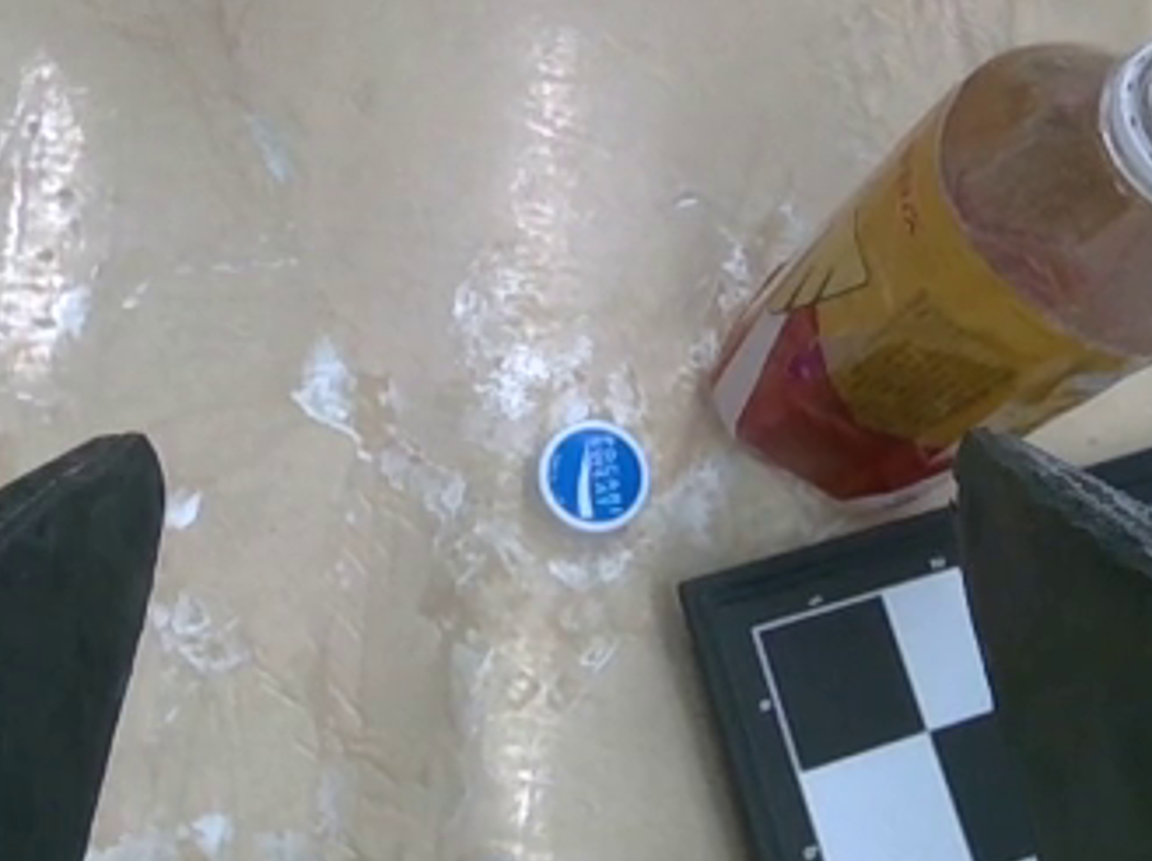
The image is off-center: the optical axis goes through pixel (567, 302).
### From the gripper camera's point of view, where exactly is the amber bottle? Please answer with x, y, z in inches using the axes x right, y down, z forward.
(3.0, -0.1, 9.9)

